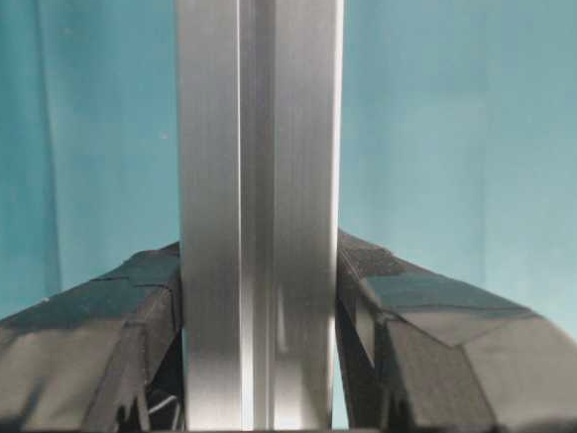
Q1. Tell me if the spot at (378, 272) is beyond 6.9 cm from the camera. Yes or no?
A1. Yes.

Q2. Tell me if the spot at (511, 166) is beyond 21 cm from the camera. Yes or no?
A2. Yes.

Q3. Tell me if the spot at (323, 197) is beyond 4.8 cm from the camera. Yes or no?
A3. Yes.

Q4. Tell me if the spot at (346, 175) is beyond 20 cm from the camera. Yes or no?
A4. Yes.

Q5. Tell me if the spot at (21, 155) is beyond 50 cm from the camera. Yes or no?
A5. No.

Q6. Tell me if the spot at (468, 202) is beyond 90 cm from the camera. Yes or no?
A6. No.

